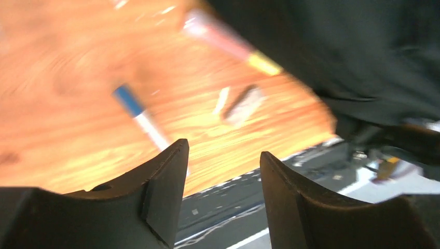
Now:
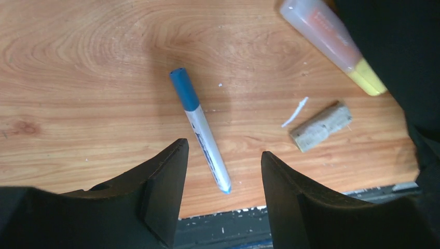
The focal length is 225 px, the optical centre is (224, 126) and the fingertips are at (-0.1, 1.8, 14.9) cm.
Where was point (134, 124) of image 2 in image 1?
[95, 136]
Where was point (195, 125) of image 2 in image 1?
[142, 127]
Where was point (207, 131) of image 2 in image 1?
[156, 129]
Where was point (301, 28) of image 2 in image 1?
[201, 39]
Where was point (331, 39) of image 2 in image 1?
[226, 41]
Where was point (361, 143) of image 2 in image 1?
[284, 113]
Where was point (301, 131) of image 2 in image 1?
[230, 113]
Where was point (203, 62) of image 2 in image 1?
[137, 78]
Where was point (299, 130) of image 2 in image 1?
[229, 114]
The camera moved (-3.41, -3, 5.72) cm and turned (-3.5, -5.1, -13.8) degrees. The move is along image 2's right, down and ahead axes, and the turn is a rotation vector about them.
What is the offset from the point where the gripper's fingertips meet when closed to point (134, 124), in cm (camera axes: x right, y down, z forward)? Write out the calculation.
In image 1: (95, 136)
Lens distortion: small
With the camera's turn undone = (95, 136) rotated by (3.5, 5.1, 13.8) degrees = (123, 95)
Parallax in y = 95 - 124 = -29 px
Pixels from centre = 95 - 126 = -31 px
Depth = (focal length * move down - pixels from centre * move ahead) / parallax = (225 * (-3) - (-31) * 5.72) / (-29) = (-675 - (-177.32)) / (-29) = -497.68 / (-29) = 17.2 cm
Right of the camera = (x - centre x) * depth / focal length = (134 - 224) * 17.2 / 225 = -6.9 cm
Down from the camera = (y - centre y) * depth / focal length = (124 - 126) * 17.2 / 225 = -0.2 cm
Offset = (right, down, depth) - fingertips = (-6.9, -0.2, 17.2) - (-0.1, 1.8, 14.9) = (-6.8, -2.0, 2.3) cm
Would closing now pinch that exact spot? no
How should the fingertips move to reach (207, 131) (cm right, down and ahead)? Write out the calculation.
In image 1: (156, 129)
Lens distortion: small
With the camera's turn undone = (156, 129) rotated by (3.5, 5.1, 13.8) degrees = (180, 102)
Parallax in y = 102 - 131 = -29 px
Pixels from centre = 102 - 126 = -24 px
Depth = (focal length * move down - pixels from centre * move ahead) / parallax = (225 * (-3) - (-24) * 5.72) / (-29) = (-675 - (-137.28)) / (-29) = -537.72 / (-29) = 18.5 cm
Right of the camera = (x - centre x) * depth / focal length = (207 - 224) * 18.5 / 225 = -1.4 cm
Down from the camera = (y - centre y) * depth / focal length = (131 - 126) * 18.5 / 225 = 0.4 cm
Offset = (right, down, depth) - fingertips = (-1.4, 0.4, 18.5) - (-0.1, 1.8, 14.9) = (-1.3, -1.4, 3.6) cm
Would closing now pinch that exact spot? no
